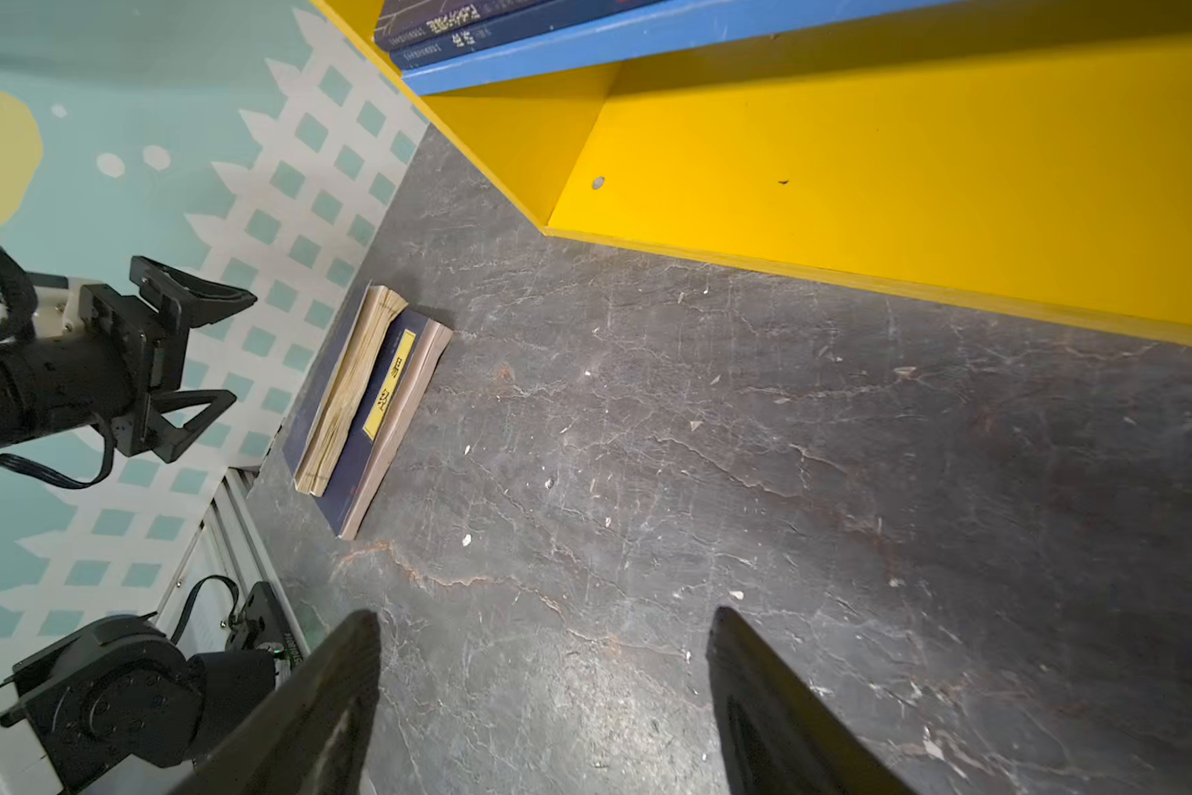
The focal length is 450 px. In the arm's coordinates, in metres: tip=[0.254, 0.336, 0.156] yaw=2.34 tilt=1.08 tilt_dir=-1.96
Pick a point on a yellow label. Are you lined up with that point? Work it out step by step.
Yellow label: pixel (407, 336)
Going straight down, the gripper lands at: (736, 635)
Gap right in the picture ≈ -0.231 m
Gap up in the picture ≈ 0.218 m
Picture right, in the arm's axes = (cos(yaw), sin(yaw)) = (cos(2.34), sin(2.34)) = (-0.696, 0.718)
Picture up, in the arm's axes = (-sin(yaw), cos(yaw)) = (-0.718, -0.696)
Move = gap right · picture right + gap up · picture up = -0.231 · (-0.696, 0.718) + 0.218 · (-0.718, -0.696) = (0.004, -0.318) m
Goal = tip + move = (0.254, 0.336) + (0.004, -0.318) = (0.258, 0.018) m
Length of the move = √(0.004² + (-0.318)²) = 0.318 m
Lined up (within 0.02 m)? 0.318 ≥ 0.02, so no
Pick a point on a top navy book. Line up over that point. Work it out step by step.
Top navy book: pixel (403, 19)
Going straight down, the gripper lands at: (736, 635)
Gap right in the picture ≈ -0.054 m
Gap up in the picture ≈ 0.235 m
Picture right, in the arm's axes = (cos(yaw), sin(yaw)) = (cos(2.34), sin(2.34)) = (-0.696, 0.718)
Picture up, in the arm's axes = (-sin(yaw), cos(yaw)) = (-0.718, -0.696)
Move = gap right · picture right + gap up · picture up = -0.054 · (-0.696, 0.718) + 0.235 · (-0.718, -0.696) = (-0.131, -0.202) m
Goal = tip + move = (0.254, 0.336) + (-0.131, -0.202) = (0.123, 0.134) m
Length of the move = √((-0.131)² + (-0.202)²) = 0.241 m
Lined up to begin with (within 0.02 m)? 0.241 ≥ 0.02, so no
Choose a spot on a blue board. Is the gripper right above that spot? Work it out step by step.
Blue board: pixel (700, 19)
Going straight down, the gripper lands at: (736, 635)
Gap right in the picture ≈ 0.059 m (measured in the arm's xy plane; from this camera angle, the point appears left of the landing spot)
Gap up in the picture ≈ 0.145 m
Picture right, in the arm's axes = (cos(yaw), sin(yaw)) = (cos(2.34), sin(2.34)) = (-0.696, 0.718)
Picture up, in the arm's axes = (-sin(yaw), cos(yaw)) = (-0.718, -0.696)
Move = gap right · picture right + gap up · picture up = 0.059 · (-0.696, 0.718) + 0.145 · (-0.718, -0.696) = (-0.145, -0.059) m
Goal = tip + move = (0.254, 0.336) + (-0.145, -0.059) = (0.109, 0.277) m
Length of the move = √((-0.145)² + (-0.059)²) = 0.157 m
Lined up (within 0.02 m)? 0.157 ≥ 0.02, so no
